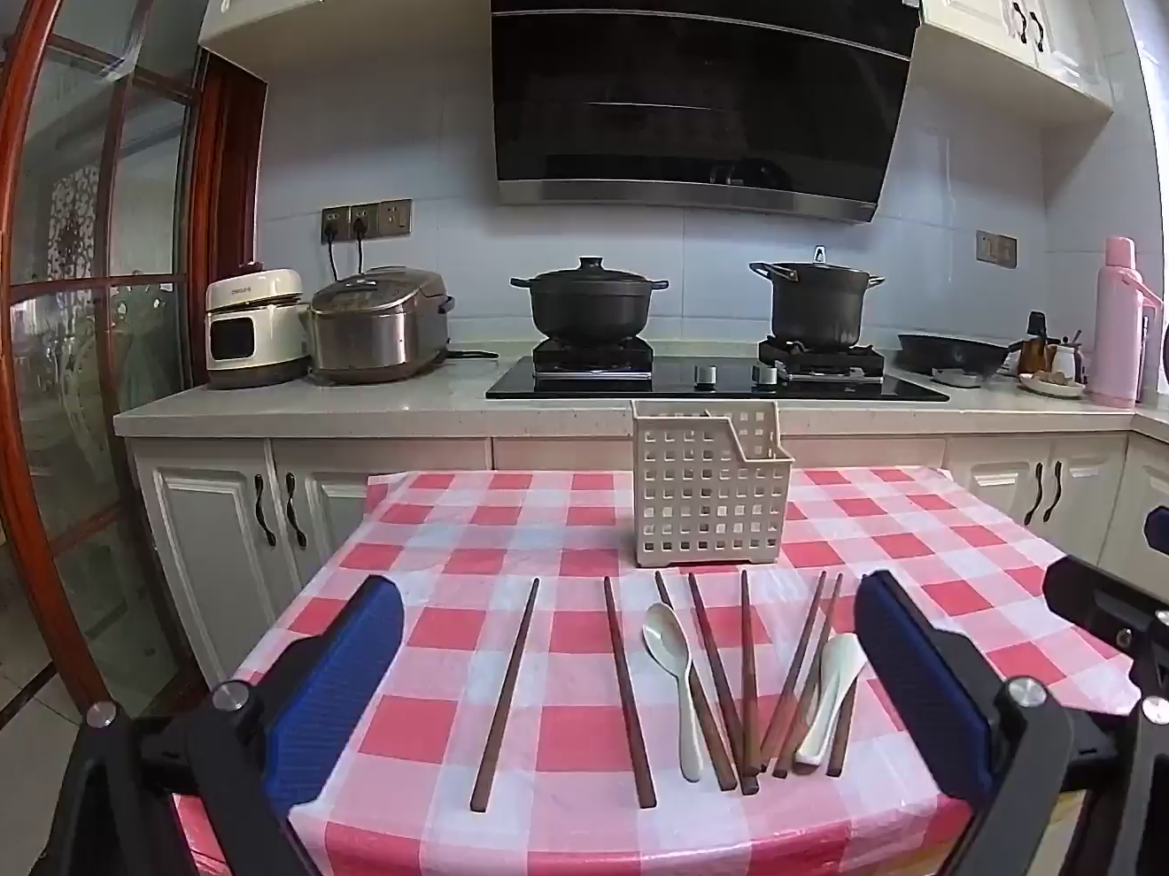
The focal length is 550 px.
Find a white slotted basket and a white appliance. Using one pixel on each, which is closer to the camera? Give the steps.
White slotted basket: at (713, 469), depth ≈ 48.5 cm
White appliance: at (256, 313), depth ≈ 89.3 cm
Compare the depths: 48.5 < 89.3
Closer to the camera: white slotted basket
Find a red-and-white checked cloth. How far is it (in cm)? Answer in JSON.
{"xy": [393, 833], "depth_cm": 20.7}
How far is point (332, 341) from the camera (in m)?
0.899
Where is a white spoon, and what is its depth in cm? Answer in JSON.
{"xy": [664, 637], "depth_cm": 39.8}
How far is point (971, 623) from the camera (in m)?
0.383
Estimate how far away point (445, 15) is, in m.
0.916
